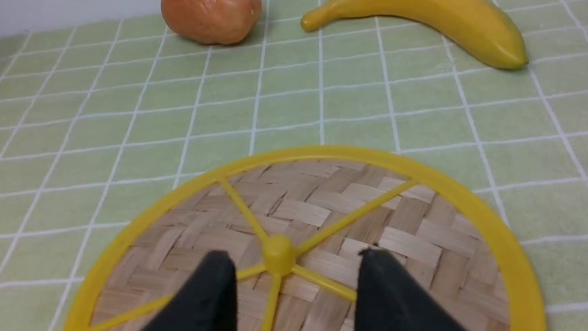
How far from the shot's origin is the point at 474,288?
262mm

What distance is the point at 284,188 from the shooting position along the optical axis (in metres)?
0.330

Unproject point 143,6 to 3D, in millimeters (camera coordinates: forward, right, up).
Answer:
(529, -133, 140)

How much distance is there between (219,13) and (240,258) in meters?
0.217

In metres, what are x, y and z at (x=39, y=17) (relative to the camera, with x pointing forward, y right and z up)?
(0.536, -0.228, 0.133)

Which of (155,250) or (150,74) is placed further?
(150,74)

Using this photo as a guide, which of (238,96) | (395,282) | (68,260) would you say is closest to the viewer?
(395,282)

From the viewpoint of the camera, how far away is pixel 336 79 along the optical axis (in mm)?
411

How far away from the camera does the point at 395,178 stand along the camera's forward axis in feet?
1.054

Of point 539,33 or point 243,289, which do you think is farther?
point 539,33

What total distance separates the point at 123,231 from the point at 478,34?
24.9 centimetres

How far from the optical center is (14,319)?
0.997 feet

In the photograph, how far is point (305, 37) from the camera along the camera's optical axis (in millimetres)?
459

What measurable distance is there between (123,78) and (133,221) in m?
0.168

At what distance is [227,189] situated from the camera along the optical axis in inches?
13.25

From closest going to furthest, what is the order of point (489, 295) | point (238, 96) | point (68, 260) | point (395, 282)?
1. point (395, 282)
2. point (489, 295)
3. point (68, 260)
4. point (238, 96)

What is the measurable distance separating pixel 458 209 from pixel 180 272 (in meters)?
0.139

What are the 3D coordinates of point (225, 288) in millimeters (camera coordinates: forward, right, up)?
(100, -11, -20)

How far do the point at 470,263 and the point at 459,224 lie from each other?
0.025 m

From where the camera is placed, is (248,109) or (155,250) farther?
(248,109)

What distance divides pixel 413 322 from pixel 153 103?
1.201 ft

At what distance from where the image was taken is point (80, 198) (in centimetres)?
36.5

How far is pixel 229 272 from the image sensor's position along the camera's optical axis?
10.4cm
